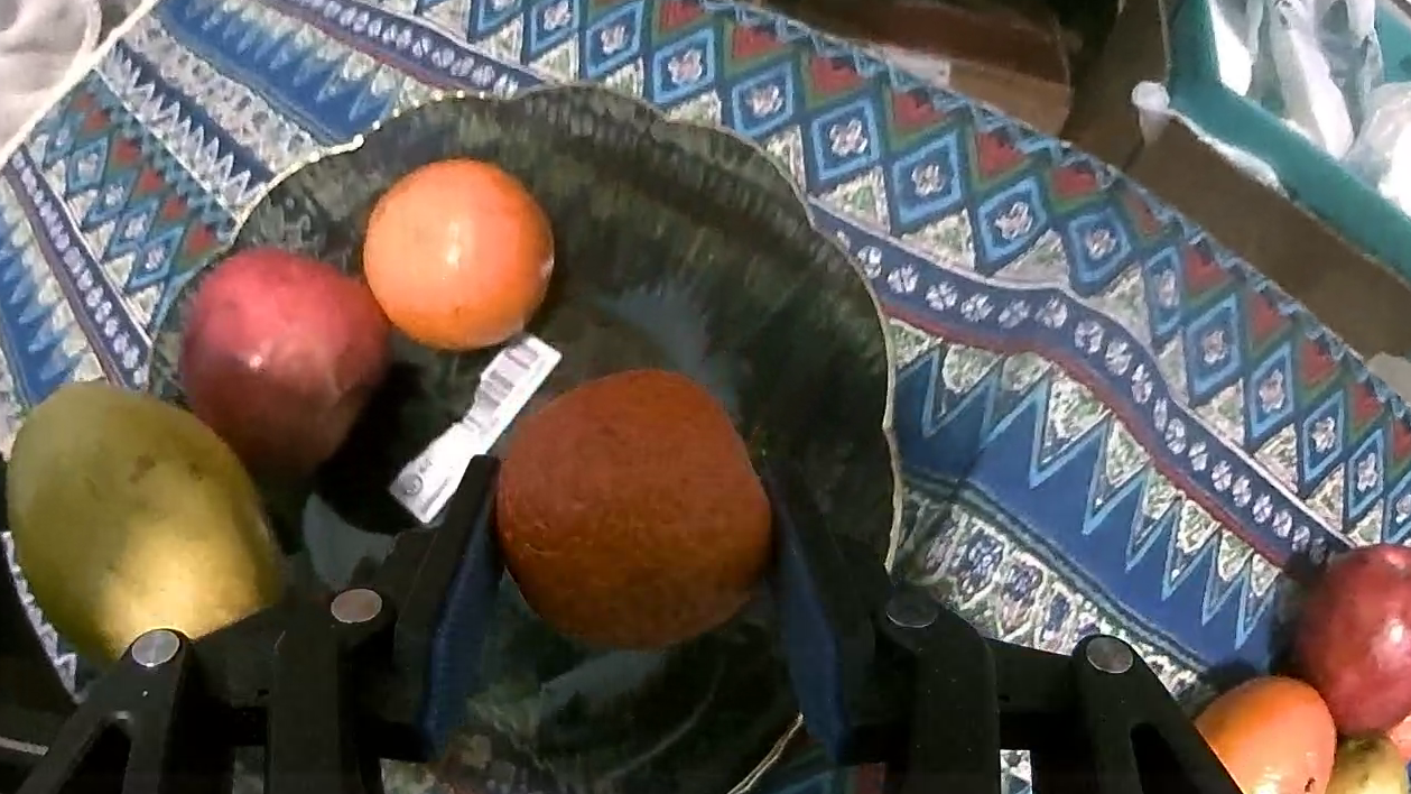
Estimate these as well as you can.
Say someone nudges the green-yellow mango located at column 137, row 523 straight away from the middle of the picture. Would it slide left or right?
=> left
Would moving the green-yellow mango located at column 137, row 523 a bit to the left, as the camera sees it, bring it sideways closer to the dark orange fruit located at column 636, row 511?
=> no
